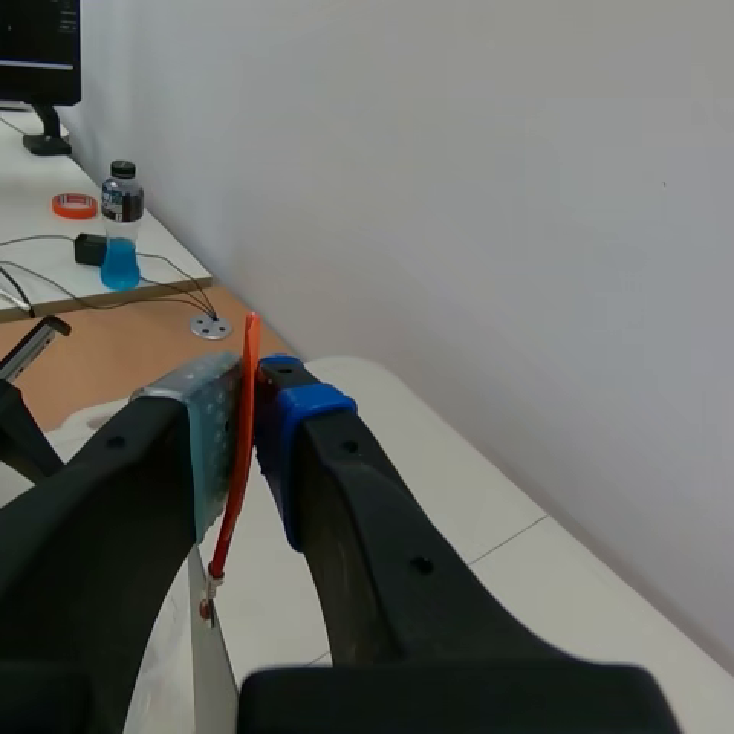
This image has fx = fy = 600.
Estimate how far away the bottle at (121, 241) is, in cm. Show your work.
True size ≈ 22.7 cm
Edges: (121, 289), (123, 161)
Size in the image = √((123 - 121)² + (289 - 161)²) = 128 px
Distance = focal length × true size / size in the image = 600 × 22.7 / 128 = 106.4 cm
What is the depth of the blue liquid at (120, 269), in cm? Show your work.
True size ≈ 9.0 cm
Edges: (120, 239), (120, 289)
Size in the image = 289 - 239 = 50 px
Distance = focal length × true size / size in the image = 600 × 9.0 / 50 = 108.0 cm
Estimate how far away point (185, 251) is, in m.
1.232
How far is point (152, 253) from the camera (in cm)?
119.8
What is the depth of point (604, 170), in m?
0.578
